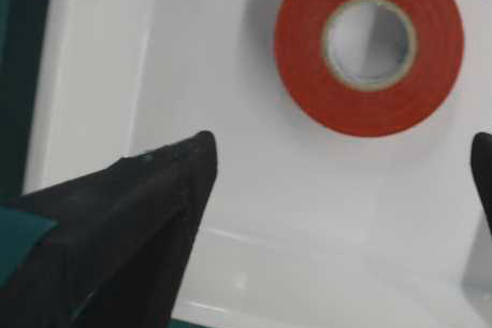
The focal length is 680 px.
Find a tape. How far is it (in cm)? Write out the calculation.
Location: (378, 104)
Edges: (275, 41), (463, 41)
Apparent size = 463 - 275 = 188 px
True size: about 7.0 cm
Distance from the camera = focal length * true size / apparent size = 680 * 7.0 / 188 = 25.3 cm
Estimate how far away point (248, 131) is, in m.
0.29
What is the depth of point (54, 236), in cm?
9.7
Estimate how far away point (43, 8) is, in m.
0.28
